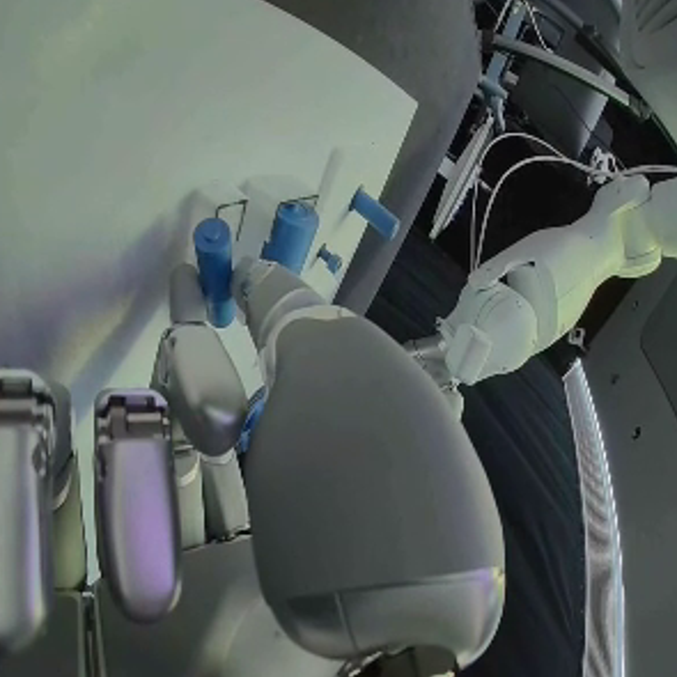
[INFO] lens-to-surface at [512, 343] distance: 15 inches
[INFO] more distant: the surface at [299, 113] or the surface at [437, 292]: the surface at [437, 292]
[INFO] farther target (the surface at [485, 111], the surface at [214, 129]): the surface at [485, 111]
